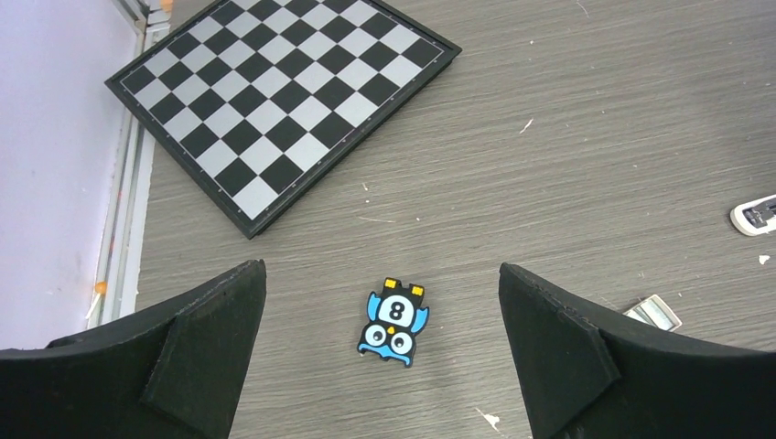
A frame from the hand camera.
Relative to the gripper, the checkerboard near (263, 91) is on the left.
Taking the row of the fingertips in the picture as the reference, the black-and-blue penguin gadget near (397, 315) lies below it.
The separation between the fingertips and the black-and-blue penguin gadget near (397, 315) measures 0.200 m.
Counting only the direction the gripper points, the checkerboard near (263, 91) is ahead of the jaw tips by 0.324 m.
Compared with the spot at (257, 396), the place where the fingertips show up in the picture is higher.
